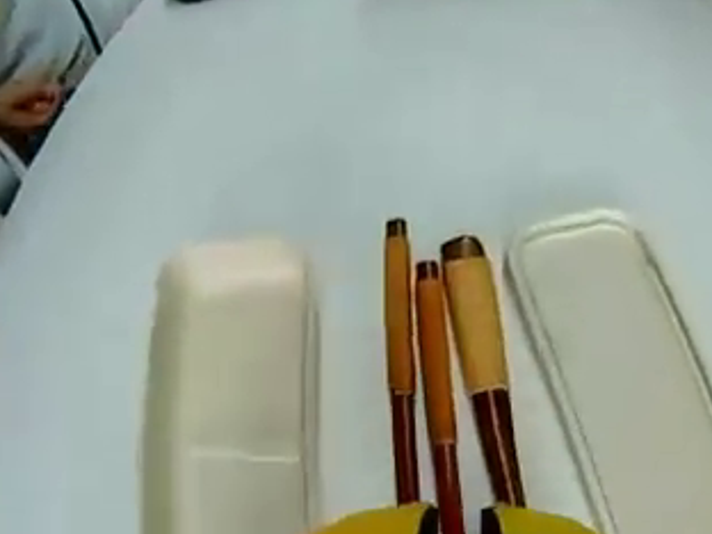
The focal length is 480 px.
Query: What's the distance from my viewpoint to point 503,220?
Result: 17.2 cm
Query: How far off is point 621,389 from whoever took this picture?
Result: 13.4 cm
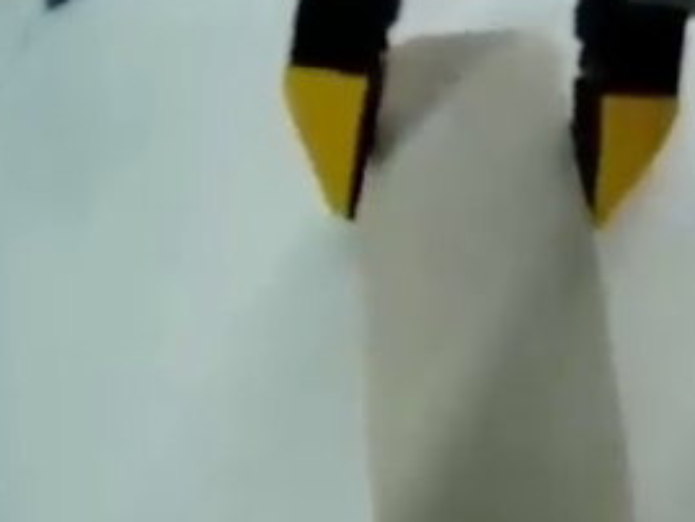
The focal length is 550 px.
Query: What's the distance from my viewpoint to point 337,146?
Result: 14.3 cm
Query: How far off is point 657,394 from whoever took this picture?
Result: 12.8 cm
